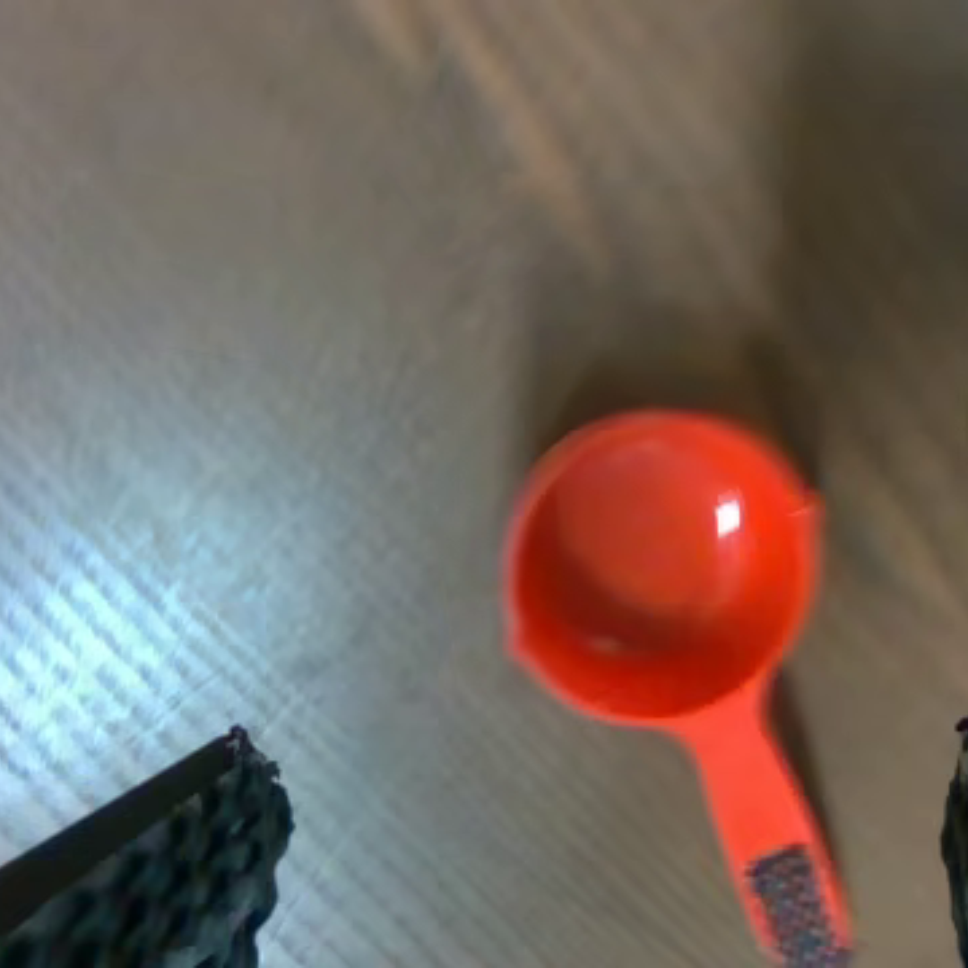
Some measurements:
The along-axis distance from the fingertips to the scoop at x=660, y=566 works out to 0.098 m.
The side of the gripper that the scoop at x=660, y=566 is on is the right.
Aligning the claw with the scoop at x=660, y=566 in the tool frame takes 0.010 m right and 0.031 m down.
